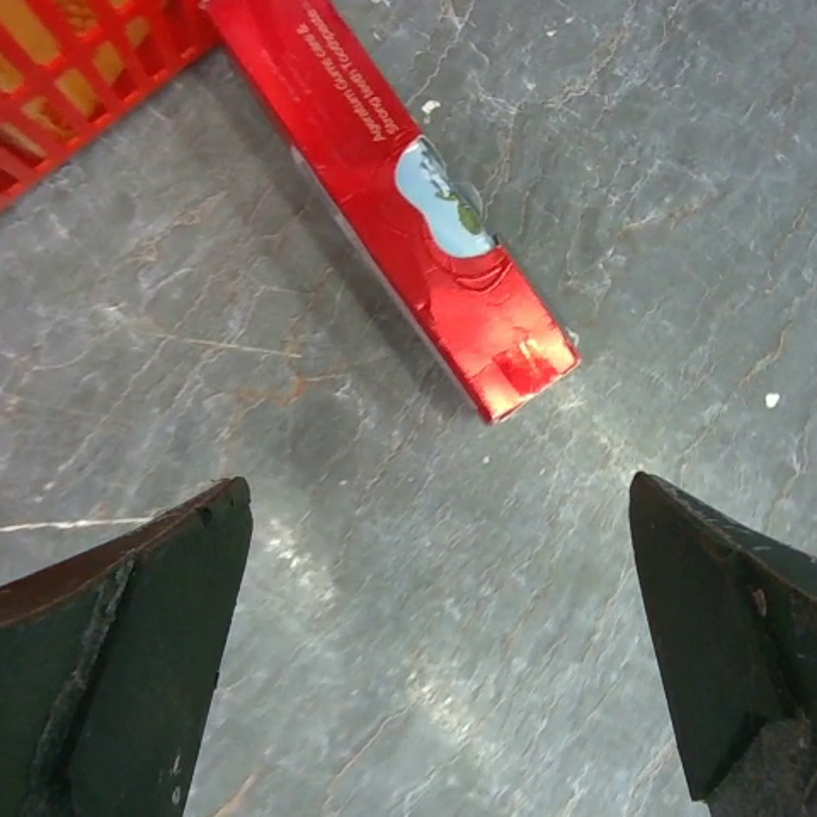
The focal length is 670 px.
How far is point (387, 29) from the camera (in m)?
0.288
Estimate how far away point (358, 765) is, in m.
0.293
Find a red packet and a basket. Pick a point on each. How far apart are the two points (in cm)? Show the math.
Red packet: pixel (412, 220), depth ≈ 24.4 cm
Basket: pixel (4, 84), depth ≈ 20.5 cm
Difference in the image plane ≈ 12.9 cm
Depth difference = 24.4 - 20.5 = 3.9 cm
Straight-line distance = √(difference in the image plane² + depth difference²) = √(12.9² + 3.9²) = 13.5 cm
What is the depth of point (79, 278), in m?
0.278
